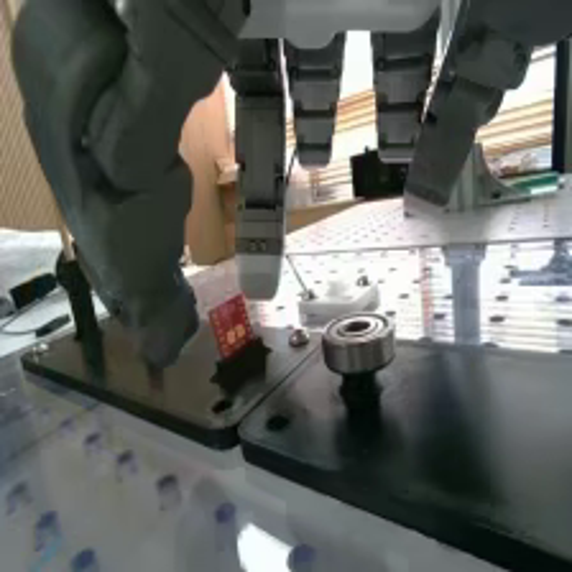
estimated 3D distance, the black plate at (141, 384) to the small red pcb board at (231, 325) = 5 cm.
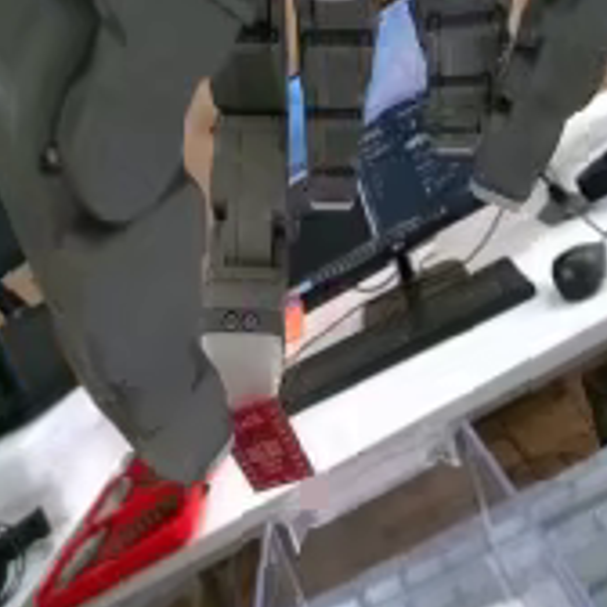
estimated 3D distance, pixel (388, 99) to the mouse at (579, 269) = 43 cm.
